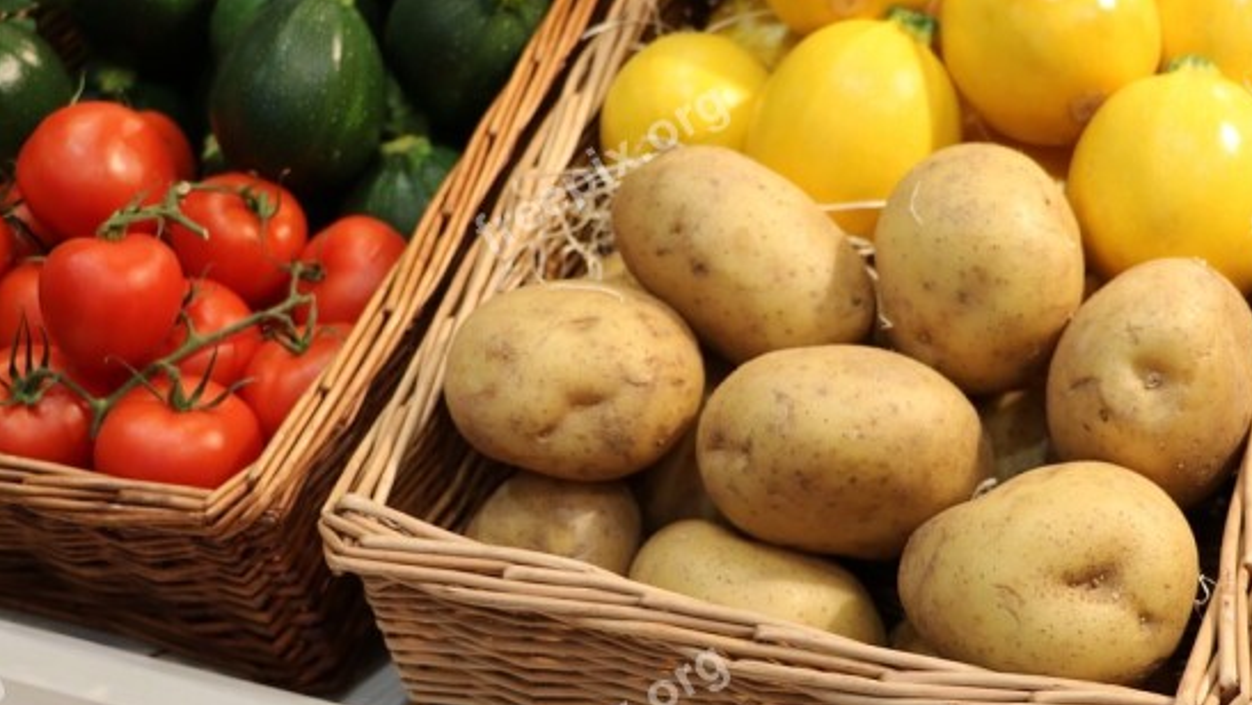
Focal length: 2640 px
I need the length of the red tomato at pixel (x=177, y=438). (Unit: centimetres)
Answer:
About 6.0 centimeters
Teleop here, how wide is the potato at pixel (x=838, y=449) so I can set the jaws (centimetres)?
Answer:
About 6.9 centimeters
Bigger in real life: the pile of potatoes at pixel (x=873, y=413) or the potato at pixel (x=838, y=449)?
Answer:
The pile of potatoes
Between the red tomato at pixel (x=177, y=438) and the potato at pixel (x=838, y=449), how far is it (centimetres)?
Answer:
About 25.0 centimeters
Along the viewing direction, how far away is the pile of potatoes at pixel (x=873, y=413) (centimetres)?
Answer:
About 88.6 centimeters
